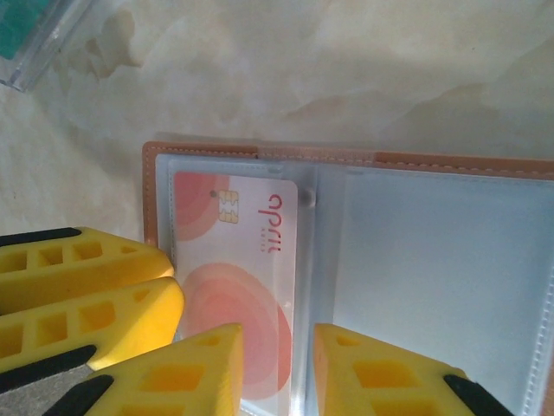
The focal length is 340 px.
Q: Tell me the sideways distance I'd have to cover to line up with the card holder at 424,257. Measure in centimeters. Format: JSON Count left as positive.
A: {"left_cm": -3.9}
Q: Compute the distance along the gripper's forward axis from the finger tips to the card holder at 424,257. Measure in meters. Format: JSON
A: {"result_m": 0.008}
